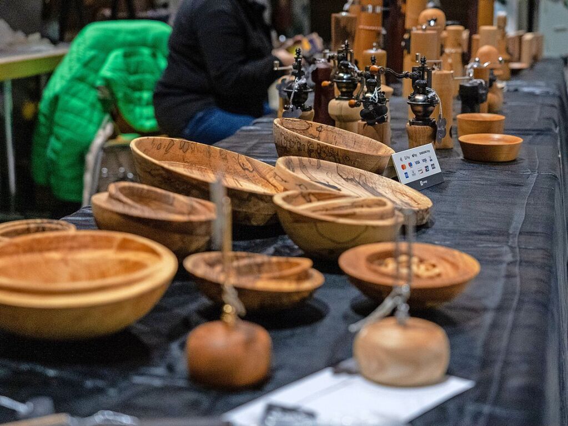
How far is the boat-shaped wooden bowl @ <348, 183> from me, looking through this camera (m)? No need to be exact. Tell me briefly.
The boat-shaped wooden bowl @ <348, 183> sits 1.96 metres from the camera.

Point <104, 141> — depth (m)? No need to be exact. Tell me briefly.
Along the camera's viewing axis, point <104, 141> is 3.84 metres out.

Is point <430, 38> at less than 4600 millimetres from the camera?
yes

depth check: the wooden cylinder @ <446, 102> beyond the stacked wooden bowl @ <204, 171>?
yes

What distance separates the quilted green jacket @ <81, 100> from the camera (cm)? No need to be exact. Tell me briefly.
The z-distance from the camera to the quilted green jacket @ <81, 100> is 386 centimetres.

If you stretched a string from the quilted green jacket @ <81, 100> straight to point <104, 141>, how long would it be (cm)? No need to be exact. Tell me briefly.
The actual distance between the quilted green jacket @ <81, 100> and point <104, 141> is close to 17 centimetres.

